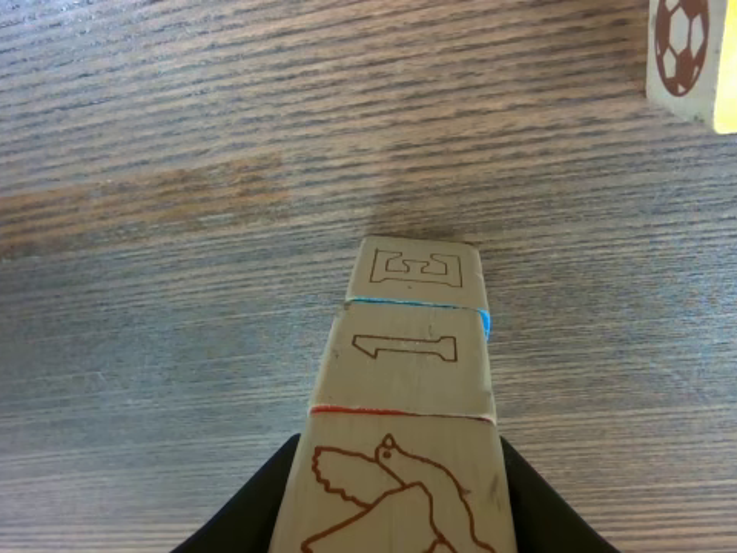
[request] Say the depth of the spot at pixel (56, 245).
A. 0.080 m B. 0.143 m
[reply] B
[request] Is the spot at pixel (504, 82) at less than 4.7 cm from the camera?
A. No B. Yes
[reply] A
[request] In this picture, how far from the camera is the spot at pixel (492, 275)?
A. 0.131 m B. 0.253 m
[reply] A
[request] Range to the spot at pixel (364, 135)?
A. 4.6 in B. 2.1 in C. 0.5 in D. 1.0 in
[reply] A
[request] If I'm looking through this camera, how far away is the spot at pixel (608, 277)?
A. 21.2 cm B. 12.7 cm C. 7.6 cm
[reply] B
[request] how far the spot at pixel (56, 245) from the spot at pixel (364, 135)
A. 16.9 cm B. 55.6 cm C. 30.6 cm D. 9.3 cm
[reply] D
